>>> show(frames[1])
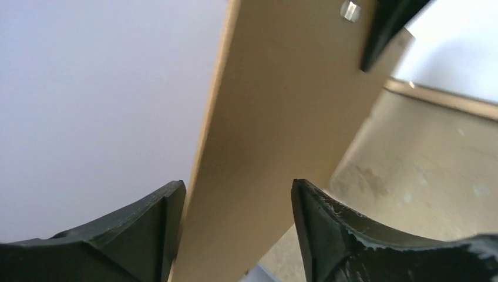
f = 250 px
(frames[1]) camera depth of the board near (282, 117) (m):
0.15
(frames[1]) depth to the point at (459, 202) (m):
0.36
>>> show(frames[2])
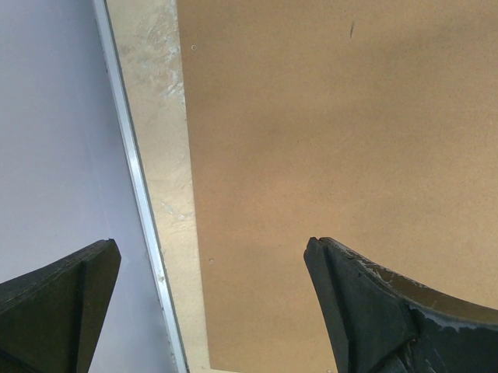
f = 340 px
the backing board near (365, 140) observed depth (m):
0.27
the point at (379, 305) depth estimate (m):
0.09
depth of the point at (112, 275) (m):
0.14
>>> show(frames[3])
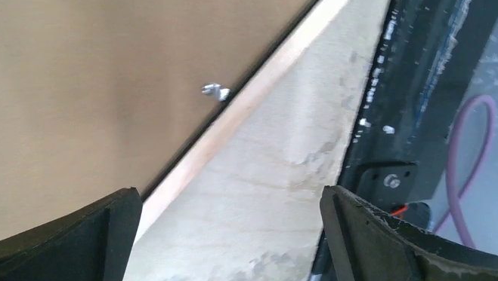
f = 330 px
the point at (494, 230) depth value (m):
0.44
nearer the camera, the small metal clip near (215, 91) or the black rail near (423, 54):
small metal clip
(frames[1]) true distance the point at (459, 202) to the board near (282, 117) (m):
0.36
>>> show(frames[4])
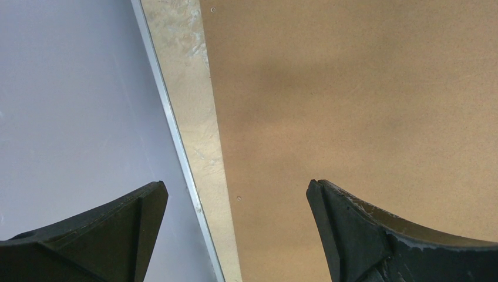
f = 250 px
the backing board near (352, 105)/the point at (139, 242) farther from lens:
backing board near (352, 105)
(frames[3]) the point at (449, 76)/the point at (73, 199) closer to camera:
point at (73, 199)
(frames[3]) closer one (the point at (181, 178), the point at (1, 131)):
point at (1, 131)
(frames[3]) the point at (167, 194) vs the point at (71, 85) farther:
point at (167, 194)
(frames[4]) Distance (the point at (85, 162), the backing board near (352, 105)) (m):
0.24
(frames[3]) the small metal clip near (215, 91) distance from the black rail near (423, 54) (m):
0.18
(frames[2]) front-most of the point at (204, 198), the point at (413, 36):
point at (413, 36)
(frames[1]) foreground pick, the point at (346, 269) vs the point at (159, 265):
point at (346, 269)
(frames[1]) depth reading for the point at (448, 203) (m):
0.37
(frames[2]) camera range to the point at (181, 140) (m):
0.30
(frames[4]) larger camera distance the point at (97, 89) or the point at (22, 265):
point at (97, 89)
